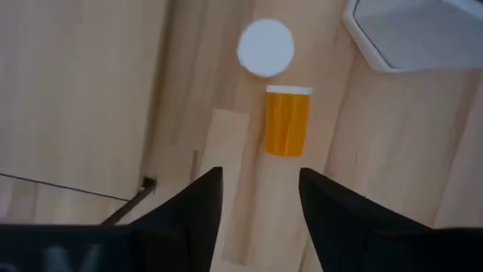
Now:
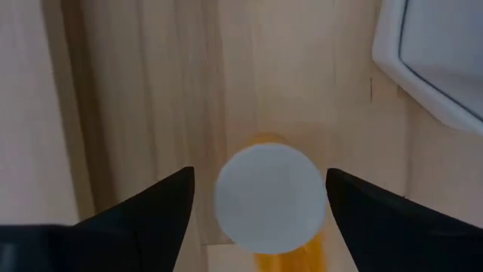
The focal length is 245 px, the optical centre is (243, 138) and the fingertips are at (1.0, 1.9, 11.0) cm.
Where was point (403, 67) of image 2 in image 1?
[354, 22]
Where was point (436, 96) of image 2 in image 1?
[366, 41]
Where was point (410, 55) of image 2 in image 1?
[358, 13]
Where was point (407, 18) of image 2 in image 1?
out of view
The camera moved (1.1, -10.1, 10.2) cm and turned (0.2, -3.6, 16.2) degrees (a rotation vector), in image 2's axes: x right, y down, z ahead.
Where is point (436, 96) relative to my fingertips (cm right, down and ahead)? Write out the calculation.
Match in image 1: (366, 41)
Lens distortion: small
Corrected for the turn = (366, 41) rotated by (-0.2, 3.6, -16.2) degrees = (352, 6)
Disparity in y = 6 - 96 = -90 px
Pixels from centre = 6 - 138 = -132 px
Depth = (focal length * move down - pixels from centre * move ahead) / disparity = (245 * (-10.1) - (-132) * 10.2) / (-90) = (-2474.5 - (-1346.4)) / (-90) = -1128.1 / (-90) = 12.5 cm
Right of the camera ≈ 10.0 cm
Down from the camera ≈ -2.2 cm
Offset = (right, down, depth) - fingertips = (10.0, -2.2, 12.5) - (1.0, 1.9, 11.0) = (9.0, -4.1, 1.5) cm
Between the fingers? no
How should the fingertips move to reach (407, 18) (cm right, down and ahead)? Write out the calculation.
Match in image 1: out of view, so can't triangulate
Estimated depth ≈ 11.0 cm
Right of the camera ≈ 7.5 cm
Down from the camera ≈ -5.5 cm
Offset = (right, down, depth) - fingertips = (7.5, -5.5, 11.0) - (1.0, 1.9, 11.0) = (6.5, -7.4, 0.0) cm
Between the fingers? no
